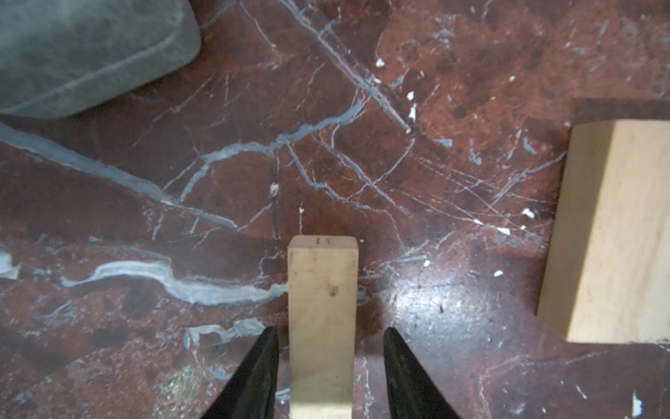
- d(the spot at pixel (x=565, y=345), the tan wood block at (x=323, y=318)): 4.4 in.
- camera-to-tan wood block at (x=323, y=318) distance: 3.3 in.
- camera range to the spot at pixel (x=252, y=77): 3.4 in.
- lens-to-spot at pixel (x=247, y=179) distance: 3.6 in.
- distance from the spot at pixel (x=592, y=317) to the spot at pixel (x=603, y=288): 0.4 in.
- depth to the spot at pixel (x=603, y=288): 3.3 in.
